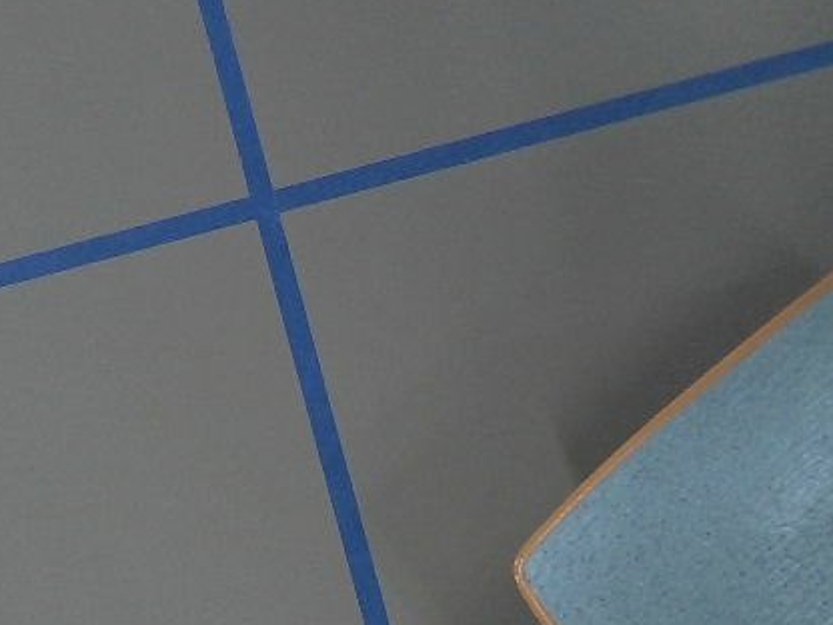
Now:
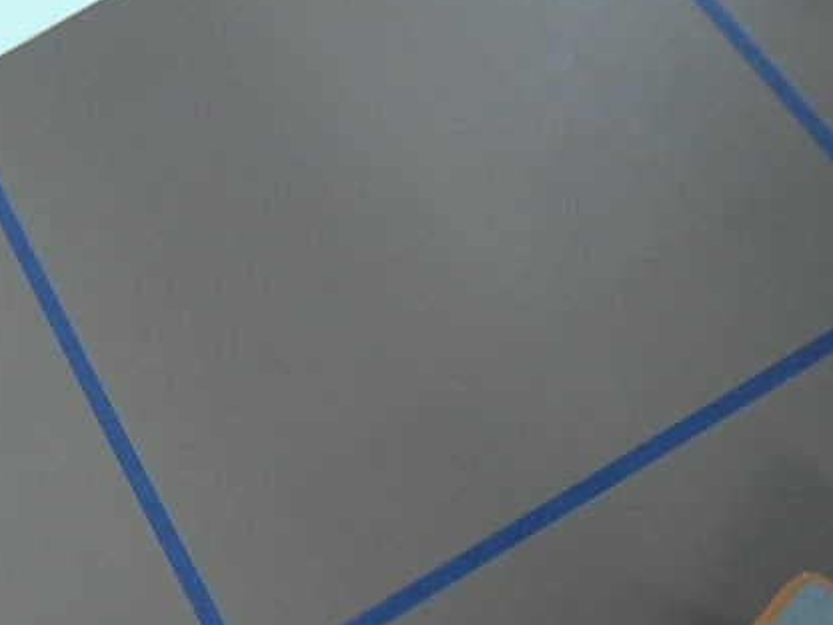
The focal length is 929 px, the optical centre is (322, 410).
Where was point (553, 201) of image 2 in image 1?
out of view
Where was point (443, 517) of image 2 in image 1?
[534, 66]
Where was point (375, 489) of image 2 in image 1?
[465, 13]
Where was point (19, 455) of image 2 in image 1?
out of view
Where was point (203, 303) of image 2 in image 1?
out of view
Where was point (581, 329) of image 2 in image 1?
out of view
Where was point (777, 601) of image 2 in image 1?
out of view
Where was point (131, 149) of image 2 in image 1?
out of view
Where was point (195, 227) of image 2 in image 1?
out of view
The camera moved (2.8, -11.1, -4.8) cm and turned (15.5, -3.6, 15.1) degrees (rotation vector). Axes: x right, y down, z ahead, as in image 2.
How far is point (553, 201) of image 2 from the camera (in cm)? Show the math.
Match in image 1: out of view, so can't triangulate
Depth ≈ 50.2 cm
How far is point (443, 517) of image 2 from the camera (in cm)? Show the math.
Match in image 1: (534, 66)
Lens distortion: small
With the camera's turn undone = (534, 66) rotated by (-15.5, 3.6, -15.1) degrees = (519, 279)
Shift in y = 279 - 517 = -238 px
Pixels from centre = 279 - 410 = -131 px
Depth = (focal length · move down - pixels from centre · move ahead) / shift = (929 · (-11.1) - (-131) · (-4.8)) / (-238) = (-10311.9 - 628.8) / (-238) = -10940.7 / (-238) = 46.0 cm
